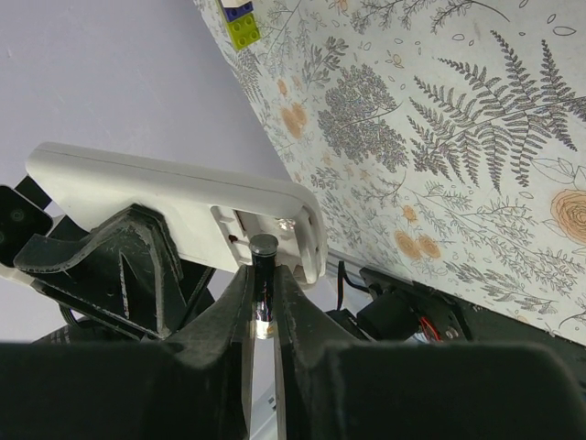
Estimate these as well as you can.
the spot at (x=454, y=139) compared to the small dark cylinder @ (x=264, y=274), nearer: the small dark cylinder @ (x=264, y=274)
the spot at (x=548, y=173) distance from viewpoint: 243 mm
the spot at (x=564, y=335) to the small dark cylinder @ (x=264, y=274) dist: 285 mm
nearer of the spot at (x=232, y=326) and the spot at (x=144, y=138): the spot at (x=232, y=326)
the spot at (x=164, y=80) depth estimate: 672 mm
